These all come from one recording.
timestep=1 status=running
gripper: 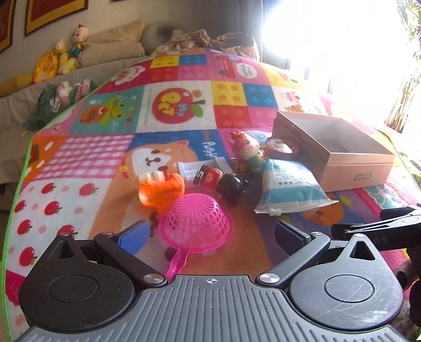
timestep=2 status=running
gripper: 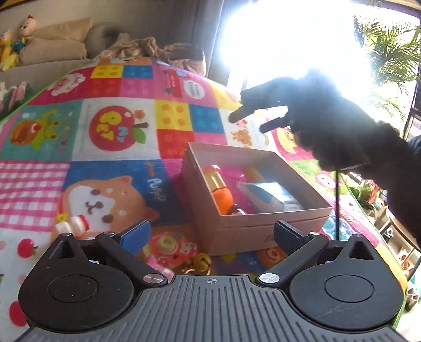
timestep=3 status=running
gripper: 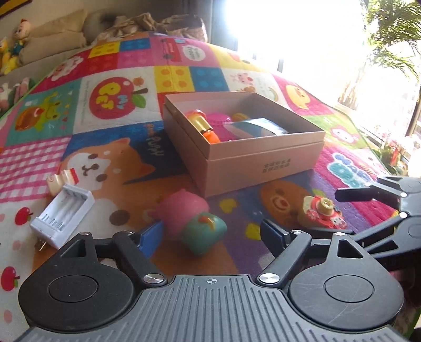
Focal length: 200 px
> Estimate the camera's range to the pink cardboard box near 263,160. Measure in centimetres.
22.2
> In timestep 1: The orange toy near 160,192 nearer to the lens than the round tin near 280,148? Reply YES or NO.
YES
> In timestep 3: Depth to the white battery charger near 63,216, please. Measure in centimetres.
16.5
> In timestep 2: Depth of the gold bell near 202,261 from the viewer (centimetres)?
21.0
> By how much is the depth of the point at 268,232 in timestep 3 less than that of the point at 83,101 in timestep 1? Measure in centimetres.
37.1
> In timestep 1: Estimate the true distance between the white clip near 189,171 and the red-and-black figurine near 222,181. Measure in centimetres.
6.0
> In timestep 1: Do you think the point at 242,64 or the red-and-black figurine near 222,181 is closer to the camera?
red-and-black figurine near 222,181
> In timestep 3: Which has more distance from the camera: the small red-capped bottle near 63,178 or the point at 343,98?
point at 343,98
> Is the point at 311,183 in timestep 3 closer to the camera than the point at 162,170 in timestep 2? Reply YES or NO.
YES
